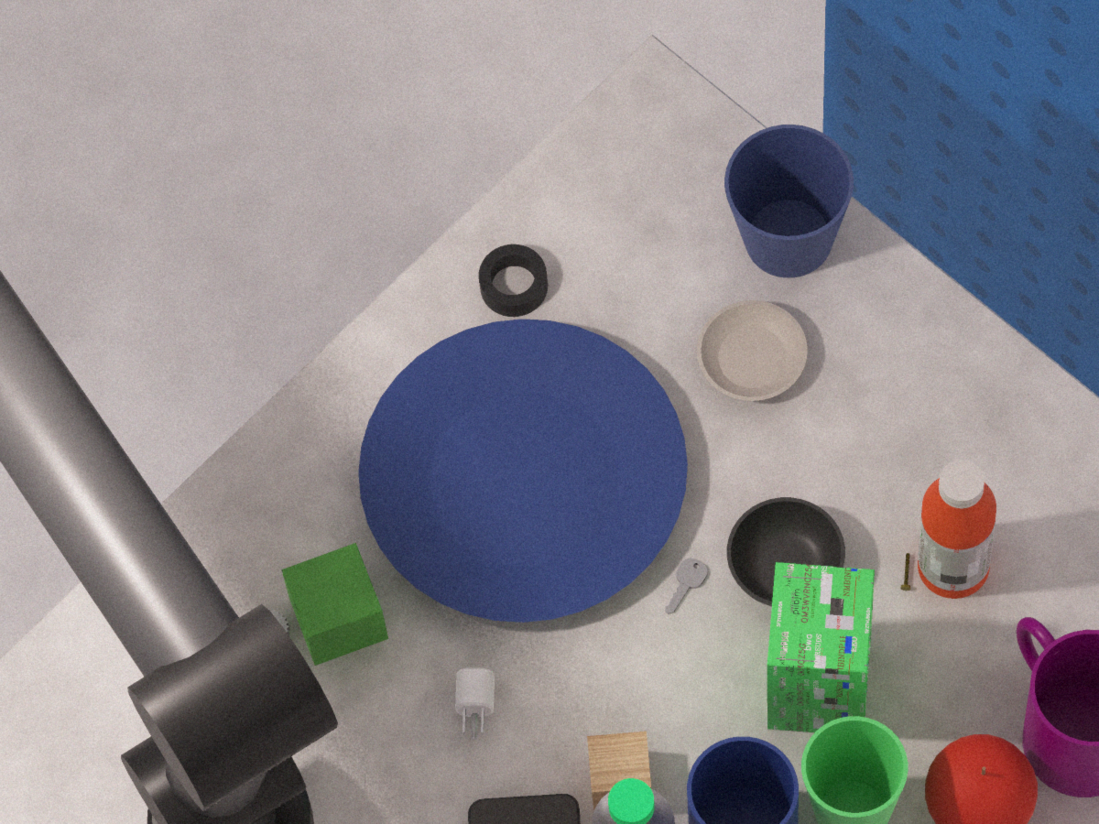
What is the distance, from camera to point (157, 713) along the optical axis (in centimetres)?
260.7

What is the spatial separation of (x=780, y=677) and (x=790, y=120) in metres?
1.33

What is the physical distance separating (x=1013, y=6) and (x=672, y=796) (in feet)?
2.21

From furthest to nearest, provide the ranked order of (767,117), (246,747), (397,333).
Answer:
1. (767,117)
2. (397,333)
3. (246,747)

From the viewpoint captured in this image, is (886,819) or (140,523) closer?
(140,523)

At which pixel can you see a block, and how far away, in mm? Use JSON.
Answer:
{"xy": [616, 761], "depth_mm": 3083}

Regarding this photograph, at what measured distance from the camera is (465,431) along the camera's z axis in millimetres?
3226

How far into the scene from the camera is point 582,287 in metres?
3.27

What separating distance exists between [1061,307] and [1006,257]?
0.06 meters

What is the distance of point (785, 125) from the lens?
3.21 meters

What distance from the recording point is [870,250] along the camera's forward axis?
3273mm

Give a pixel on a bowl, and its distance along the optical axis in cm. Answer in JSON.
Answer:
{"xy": [781, 543], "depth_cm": 318.1}

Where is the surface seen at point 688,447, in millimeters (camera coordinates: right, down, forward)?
(99, 25, 3218)

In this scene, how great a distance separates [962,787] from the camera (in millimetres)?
3035

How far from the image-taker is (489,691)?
3.13 meters

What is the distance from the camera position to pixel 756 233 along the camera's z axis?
3.19m

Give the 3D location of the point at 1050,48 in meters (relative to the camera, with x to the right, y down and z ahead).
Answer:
(0.374, -0.271, 3.379)

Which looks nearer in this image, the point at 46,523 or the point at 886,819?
the point at 46,523

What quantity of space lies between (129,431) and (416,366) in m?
1.00
